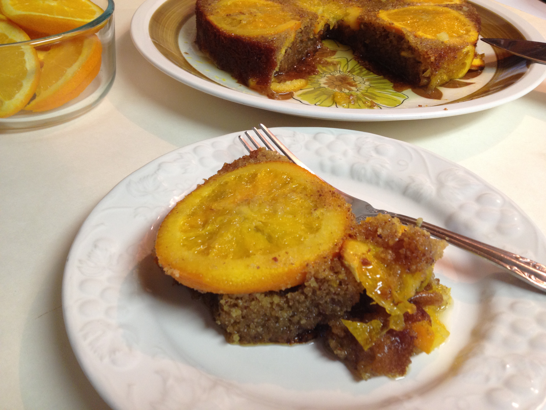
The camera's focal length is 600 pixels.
If you measured straight from the candied orange slice on cake at (x=252, y=229) to the slice of orange almond cake at (x=306, y=267) with a ruler, what would you get? I need it in cm. -> Looks like 2.6 centimetres.
How much extra depth does the orange wedge in bowl at (x=66, y=71) have over the candied orange slice on cake at (x=252, y=229)? I need it in cm. -> Depth difference is 9.0 centimetres.
The point at (x=433, y=134) — depth? I need it in cm. -> It's about 34.0 centimetres away.
Check if the slice of orange almond cake at (x=306, y=267) is closer to camera than the point at (x=4, y=23). -> yes
The point at (x=540, y=208) — depth? I need it in cm. -> Roughly 29.5 centimetres from the viewpoint.
From this vantage point, how far off is the point at (x=30, y=214)? I need it in cm. -> 28.0 centimetres.
How far would I have to move to get from the point at (x=433, y=134) to the orange wedge in bowl at (x=66, y=71) in a straight line? I need it in cm. -> It comes to 20.4 centimetres.
